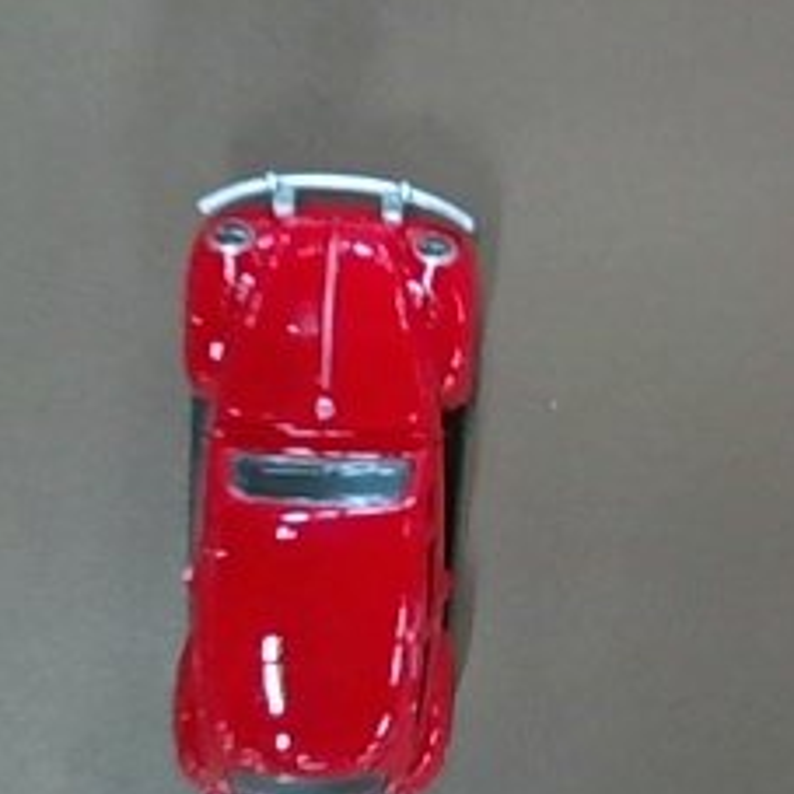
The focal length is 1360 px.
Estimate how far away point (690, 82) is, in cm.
22.9
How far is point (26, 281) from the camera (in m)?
0.222
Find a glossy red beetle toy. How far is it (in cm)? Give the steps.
Location: (320, 550)
Endpoints: (195, 506), (457, 520)
Apparent size = √((457 - 195)² + (520 - 506)²) = 262 px
Physical size ≈ 4.1 cm
Distance from the camera = focal length · physical size / apparent size = 1360 · 4.1 / 262 = 21.3 cm
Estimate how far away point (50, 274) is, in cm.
22.2
